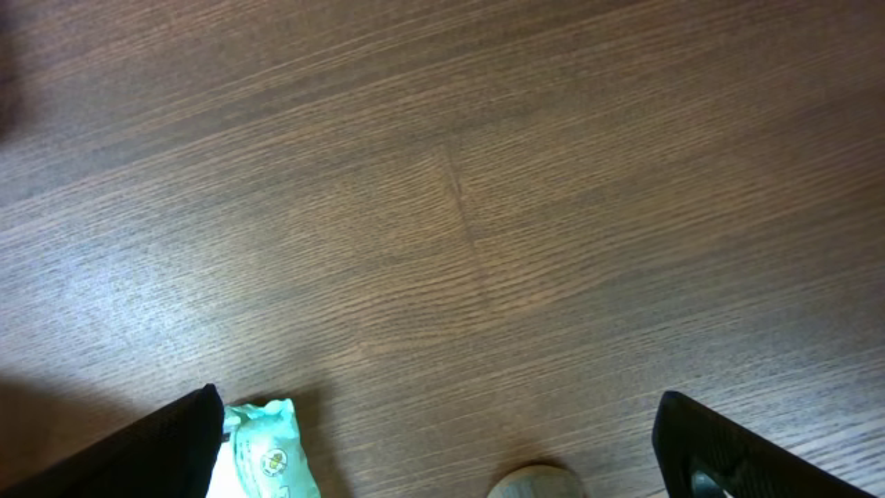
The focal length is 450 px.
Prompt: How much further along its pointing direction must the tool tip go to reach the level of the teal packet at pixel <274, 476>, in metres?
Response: 0.077

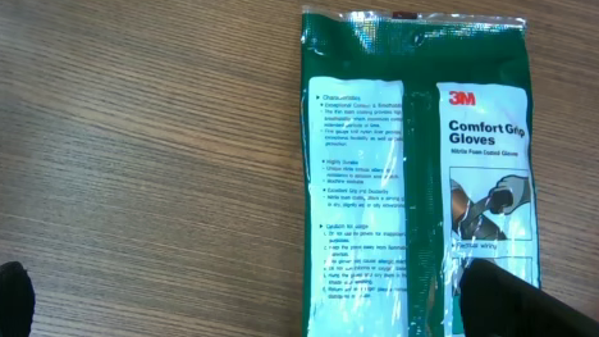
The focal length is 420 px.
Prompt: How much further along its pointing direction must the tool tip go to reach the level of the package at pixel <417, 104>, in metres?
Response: 0.144

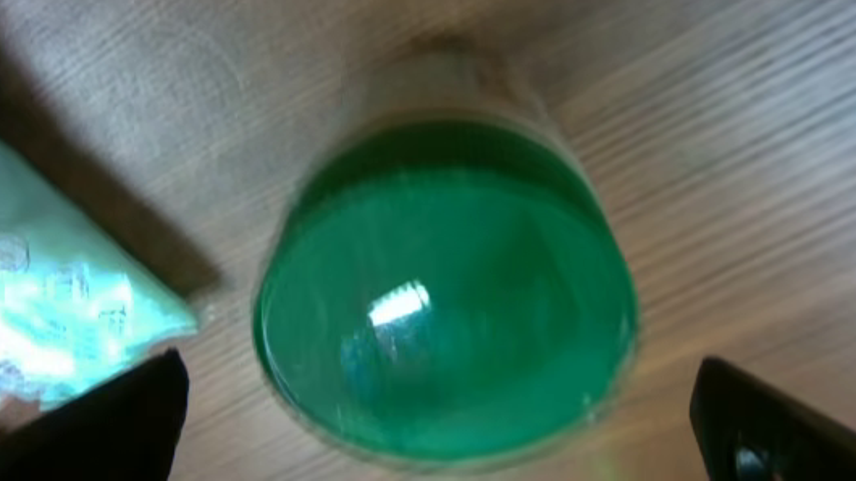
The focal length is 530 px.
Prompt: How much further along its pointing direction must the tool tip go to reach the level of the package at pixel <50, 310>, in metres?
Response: 0.055

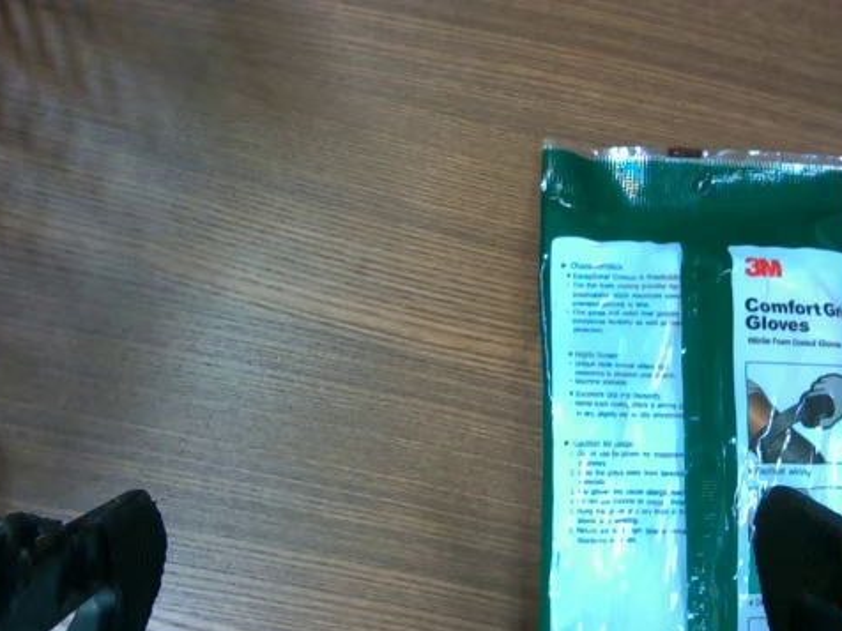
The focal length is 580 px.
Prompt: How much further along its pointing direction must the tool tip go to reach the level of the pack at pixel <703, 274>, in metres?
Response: 0.146

